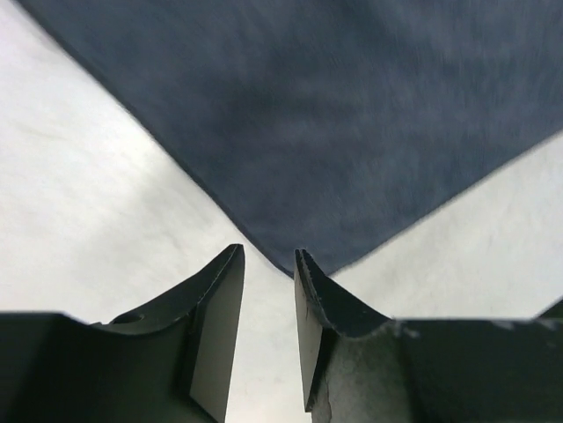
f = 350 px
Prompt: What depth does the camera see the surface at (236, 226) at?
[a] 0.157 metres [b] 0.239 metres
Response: [b]

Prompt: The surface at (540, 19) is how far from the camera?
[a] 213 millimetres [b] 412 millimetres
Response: [a]

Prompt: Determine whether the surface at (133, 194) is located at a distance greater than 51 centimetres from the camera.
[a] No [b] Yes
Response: [a]

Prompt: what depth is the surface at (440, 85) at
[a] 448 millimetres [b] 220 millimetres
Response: [b]

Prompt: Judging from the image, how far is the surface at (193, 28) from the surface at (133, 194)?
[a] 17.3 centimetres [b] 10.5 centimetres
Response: [b]

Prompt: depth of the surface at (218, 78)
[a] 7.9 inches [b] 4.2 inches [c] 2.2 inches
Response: [a]

